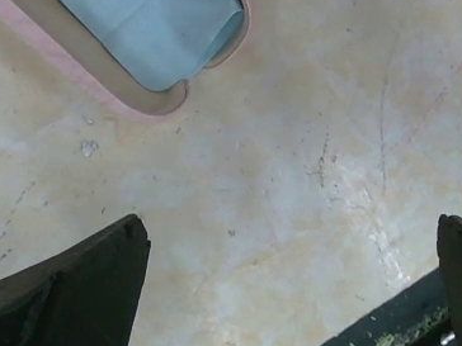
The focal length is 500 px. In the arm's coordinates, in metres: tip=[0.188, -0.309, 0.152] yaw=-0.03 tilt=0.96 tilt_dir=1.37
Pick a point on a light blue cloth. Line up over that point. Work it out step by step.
Light blue cloth: at (158, 9)
Going straight down, the gripper lands at: (236, 215)
Offset right in the image ≈ -0.045 m
Offset up in the image ≈ 0.107 m
Image right, in the arm's axes = (cos(yaw), sin(yaw)) = (cos(-0.03), sin(-0.03)) = (1.000, -0.030)
Image up, in the arm's axes = (-sin(yaw), cos(yaw)) = (0.030, 1.000)
Move = offset right × image right + offset up × image up = -0.045 × (1.000, -0.030) + 0.107 × (0.030, 1.000) = (-0.042, 0.108) m
Target = tip + move = (0.188, -0.309) + (-0.042, 0.108) = (0.146, -0.201) m
Length of the move = √((-0.042)² + 0.108²) = 0.116 m
Already lined up (within 0.02 m)? 0.116 ≥ 0.02, so no
